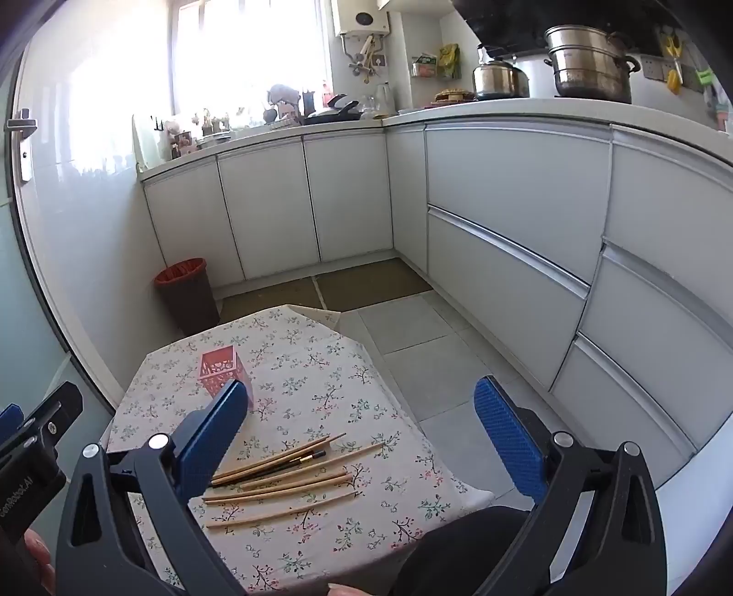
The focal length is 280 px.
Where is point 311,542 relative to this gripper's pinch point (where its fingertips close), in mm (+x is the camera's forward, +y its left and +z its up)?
(141, 68, -281)

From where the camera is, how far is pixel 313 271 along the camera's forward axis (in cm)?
148.9

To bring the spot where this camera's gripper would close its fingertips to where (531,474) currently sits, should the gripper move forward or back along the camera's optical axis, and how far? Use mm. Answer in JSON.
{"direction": "back", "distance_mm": 64}

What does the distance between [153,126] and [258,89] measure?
0.733 m

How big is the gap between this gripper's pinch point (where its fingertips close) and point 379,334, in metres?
0.932

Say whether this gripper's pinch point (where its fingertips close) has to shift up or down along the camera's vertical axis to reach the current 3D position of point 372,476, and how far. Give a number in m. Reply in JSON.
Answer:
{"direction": "down", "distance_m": 0.216}

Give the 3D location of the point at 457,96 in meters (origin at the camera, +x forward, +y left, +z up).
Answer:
(1.062, -0.476, 1.024)

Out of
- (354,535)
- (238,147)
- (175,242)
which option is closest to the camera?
(354,535)

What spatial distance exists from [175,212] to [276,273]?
0.627m

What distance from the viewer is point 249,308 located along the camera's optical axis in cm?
129.7

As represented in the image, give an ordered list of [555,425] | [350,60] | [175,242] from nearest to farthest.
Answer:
[555,425] → [175,242] → [350,60]

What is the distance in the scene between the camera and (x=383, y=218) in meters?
1.432

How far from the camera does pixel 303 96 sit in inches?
55.46

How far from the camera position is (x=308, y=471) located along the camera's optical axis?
0.370 metres

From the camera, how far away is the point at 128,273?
0.821 metres

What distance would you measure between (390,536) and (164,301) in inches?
52.05

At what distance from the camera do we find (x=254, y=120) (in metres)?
1.457

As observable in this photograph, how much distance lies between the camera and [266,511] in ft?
1.014

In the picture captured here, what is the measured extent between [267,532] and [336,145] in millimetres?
1382

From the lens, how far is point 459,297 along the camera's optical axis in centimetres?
100.8

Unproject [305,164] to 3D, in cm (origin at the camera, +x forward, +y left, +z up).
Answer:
(118.0, 25.9, 64.1)

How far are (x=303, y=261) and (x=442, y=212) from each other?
2.503ft

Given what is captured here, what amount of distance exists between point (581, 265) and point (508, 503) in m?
0.555

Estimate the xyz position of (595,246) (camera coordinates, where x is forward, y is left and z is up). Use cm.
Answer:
(40.7, -46.0, 11.2)

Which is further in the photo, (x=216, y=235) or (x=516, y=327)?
(x=216, y=235)

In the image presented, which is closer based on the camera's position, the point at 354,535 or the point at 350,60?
the point at 354,535

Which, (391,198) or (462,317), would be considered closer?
(462,317)
